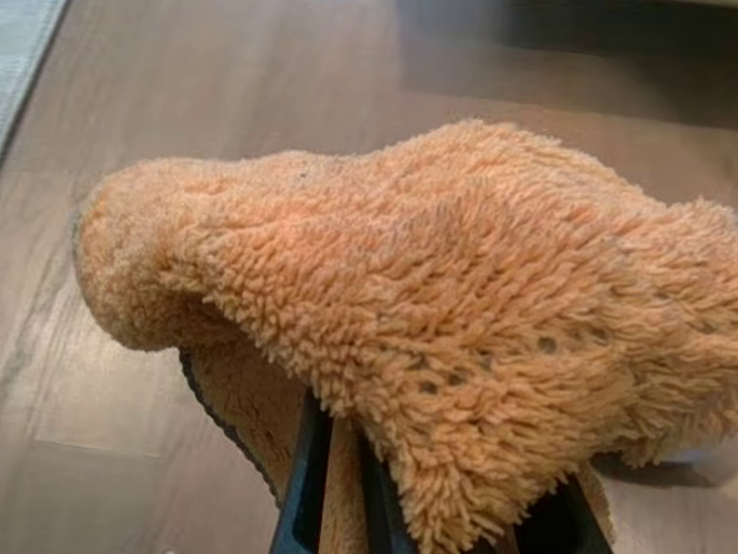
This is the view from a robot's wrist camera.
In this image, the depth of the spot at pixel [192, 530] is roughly 713 mm.
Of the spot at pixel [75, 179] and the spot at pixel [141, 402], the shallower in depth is the spot at pixel [141, 402].
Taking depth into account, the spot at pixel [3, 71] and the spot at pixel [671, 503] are 892 mm apart.
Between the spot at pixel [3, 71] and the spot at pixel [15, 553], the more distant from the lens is the spot at pixel [3, 71].
